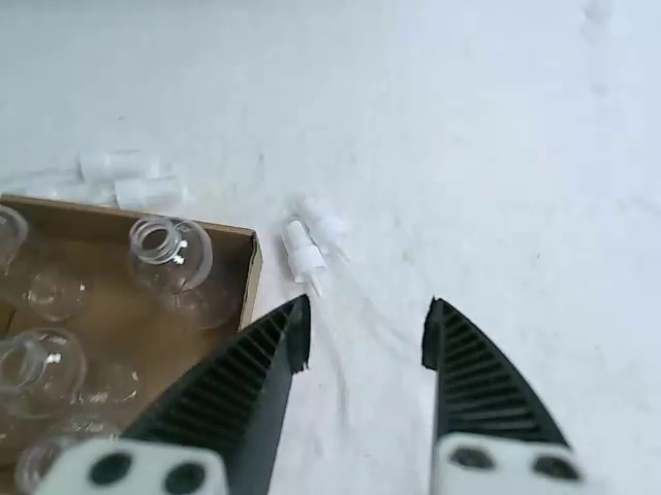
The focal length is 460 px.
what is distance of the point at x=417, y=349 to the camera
Roughly 30.2 cm from the viewpoint.

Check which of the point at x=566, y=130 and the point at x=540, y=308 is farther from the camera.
The point at x=566, y=130, it's more distant.

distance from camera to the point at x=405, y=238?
I'd estimate 33.1 cm.

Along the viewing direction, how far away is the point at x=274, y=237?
Its depth is about 32.5 cm.

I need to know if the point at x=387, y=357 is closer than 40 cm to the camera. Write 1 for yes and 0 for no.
1

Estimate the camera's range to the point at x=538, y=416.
Estimated at 8.5 cm.

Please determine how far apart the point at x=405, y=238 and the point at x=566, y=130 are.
Around 16.9 cm.

